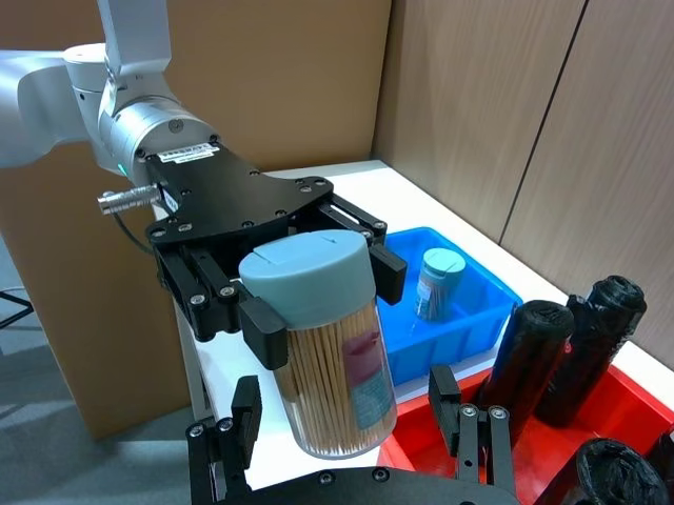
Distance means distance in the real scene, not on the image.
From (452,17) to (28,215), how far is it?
2.474 ft

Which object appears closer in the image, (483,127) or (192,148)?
(192,148)

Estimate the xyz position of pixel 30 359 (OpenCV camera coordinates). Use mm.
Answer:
(-872, 304, 1173)

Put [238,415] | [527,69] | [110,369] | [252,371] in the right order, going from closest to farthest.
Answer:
[238,415]
[252,371]
[527,69]
[110,369]

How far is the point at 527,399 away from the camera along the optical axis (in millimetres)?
314

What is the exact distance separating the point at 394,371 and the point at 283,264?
11.66 inches

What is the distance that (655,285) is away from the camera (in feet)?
1.582

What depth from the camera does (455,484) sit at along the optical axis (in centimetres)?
11.0

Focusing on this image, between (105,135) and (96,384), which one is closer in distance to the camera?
(105,135)

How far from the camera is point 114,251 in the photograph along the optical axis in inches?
30.04

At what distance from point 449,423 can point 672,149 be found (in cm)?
47.6

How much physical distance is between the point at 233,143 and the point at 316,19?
0.265m

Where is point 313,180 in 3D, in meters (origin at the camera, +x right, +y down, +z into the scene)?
(-0.011, -0.036, 0.205)

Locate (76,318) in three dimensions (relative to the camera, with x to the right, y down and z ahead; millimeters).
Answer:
(-503, 127, 800)

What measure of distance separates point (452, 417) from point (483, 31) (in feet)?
2.118

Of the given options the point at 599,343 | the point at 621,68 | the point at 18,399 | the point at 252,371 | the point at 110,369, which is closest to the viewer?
the point at 599,343

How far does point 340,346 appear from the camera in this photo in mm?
145

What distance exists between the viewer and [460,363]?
46.3 centimetres

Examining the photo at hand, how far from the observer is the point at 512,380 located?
308 mm

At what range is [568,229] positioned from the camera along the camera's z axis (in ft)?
1.860

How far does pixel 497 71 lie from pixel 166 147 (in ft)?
1.806

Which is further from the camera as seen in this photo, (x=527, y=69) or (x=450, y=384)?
(x=527, y=69)

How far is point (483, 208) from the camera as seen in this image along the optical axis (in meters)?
0.694
